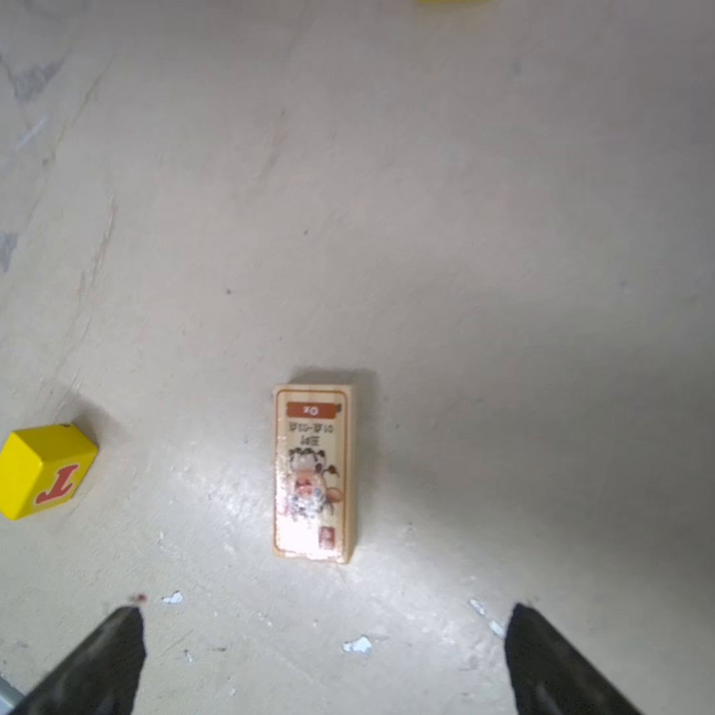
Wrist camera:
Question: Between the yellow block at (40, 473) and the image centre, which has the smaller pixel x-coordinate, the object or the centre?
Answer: The object.

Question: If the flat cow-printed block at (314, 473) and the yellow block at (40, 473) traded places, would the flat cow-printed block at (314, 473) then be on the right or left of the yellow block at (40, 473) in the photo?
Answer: Left.

